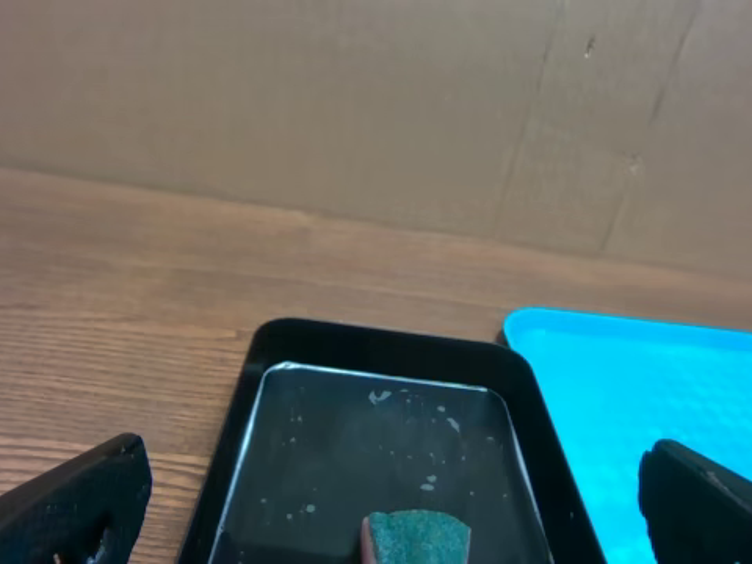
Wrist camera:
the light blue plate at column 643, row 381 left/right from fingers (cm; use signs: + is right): 20.5
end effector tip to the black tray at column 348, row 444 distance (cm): 22.8
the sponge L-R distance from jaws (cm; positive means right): 1.0
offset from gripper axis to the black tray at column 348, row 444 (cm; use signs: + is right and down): -3.0, 15.3
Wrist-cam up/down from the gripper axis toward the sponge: down
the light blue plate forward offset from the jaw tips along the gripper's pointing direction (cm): 27.3
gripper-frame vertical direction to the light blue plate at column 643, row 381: down
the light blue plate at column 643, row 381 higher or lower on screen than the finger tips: higher
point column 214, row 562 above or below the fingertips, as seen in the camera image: below
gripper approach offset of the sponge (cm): 8.8
